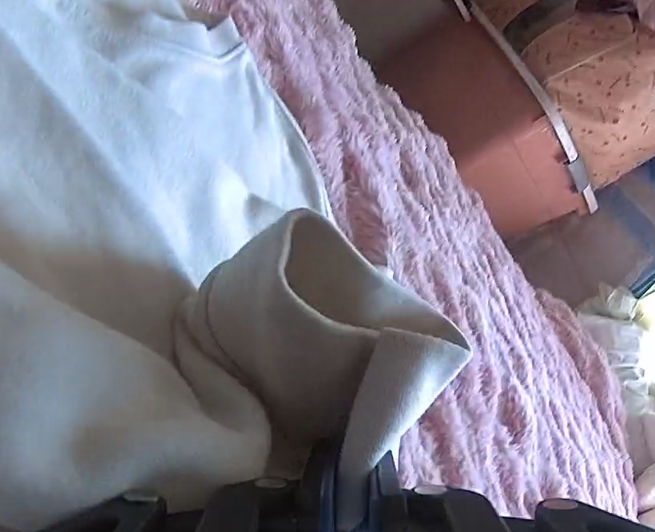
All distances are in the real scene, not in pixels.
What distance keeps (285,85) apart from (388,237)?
120 mm

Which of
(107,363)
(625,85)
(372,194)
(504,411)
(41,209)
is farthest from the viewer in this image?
(625,85)

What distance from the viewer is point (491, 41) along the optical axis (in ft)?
4.647

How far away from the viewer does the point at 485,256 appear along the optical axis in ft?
2.778

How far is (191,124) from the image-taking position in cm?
23.1

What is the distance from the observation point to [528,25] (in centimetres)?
135.6

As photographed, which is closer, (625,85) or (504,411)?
(504,411)

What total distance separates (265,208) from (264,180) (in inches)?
0.78

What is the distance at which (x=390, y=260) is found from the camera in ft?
1.247

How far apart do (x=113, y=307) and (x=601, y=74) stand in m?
1.346

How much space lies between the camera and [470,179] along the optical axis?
1376 millimetres

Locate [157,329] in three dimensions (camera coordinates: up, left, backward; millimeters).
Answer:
(-16, 44, -150)

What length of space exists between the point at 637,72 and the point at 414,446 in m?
1.247

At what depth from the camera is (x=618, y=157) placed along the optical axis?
4.420 feet

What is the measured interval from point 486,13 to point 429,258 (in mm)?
1286

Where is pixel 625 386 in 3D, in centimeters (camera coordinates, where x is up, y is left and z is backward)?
(-27.2, -69.1, -124.1)

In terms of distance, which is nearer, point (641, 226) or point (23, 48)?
point (23, 48)

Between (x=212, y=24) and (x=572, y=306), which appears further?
(x=572, y=306)

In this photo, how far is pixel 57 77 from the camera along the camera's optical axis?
0.165 metres

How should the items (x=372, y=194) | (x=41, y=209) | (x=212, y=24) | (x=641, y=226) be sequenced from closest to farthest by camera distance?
(x=41, y=209) < (x=212, y=24) < (x=372, y=194) < (x=641, y=226)

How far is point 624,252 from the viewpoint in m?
1.428

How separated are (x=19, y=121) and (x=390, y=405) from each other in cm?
12.0

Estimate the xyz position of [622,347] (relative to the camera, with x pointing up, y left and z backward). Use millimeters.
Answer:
(-187, -711, -1302)
